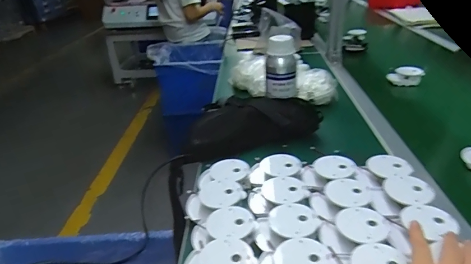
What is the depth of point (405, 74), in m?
0.93
